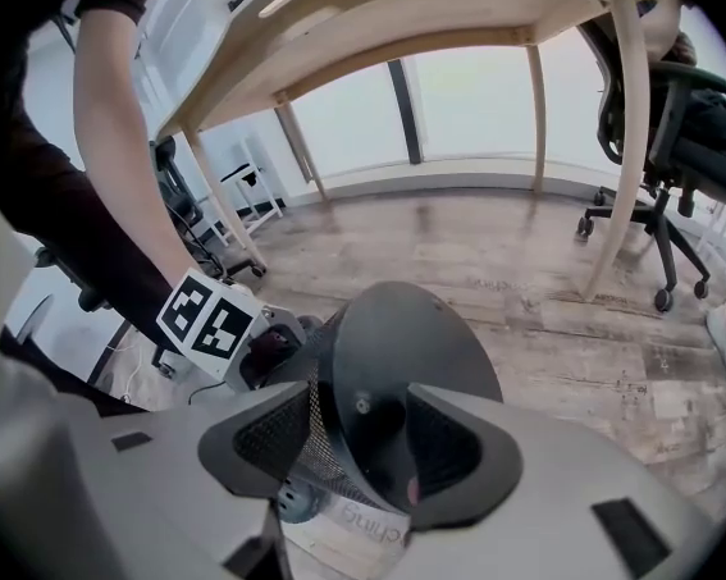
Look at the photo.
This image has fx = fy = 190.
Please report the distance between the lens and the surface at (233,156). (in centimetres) About 113.4 centimetres.
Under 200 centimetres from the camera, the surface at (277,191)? yes
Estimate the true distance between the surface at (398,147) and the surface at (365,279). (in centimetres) Around 101.8 centimetres, point to point.
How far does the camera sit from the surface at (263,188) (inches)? Somewhere near 50.4 inches.
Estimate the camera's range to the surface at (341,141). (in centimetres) Roughly 116.4 centimetres from the viewpoint.
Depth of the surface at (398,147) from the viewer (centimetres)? 108.0 centimetres from the camera.
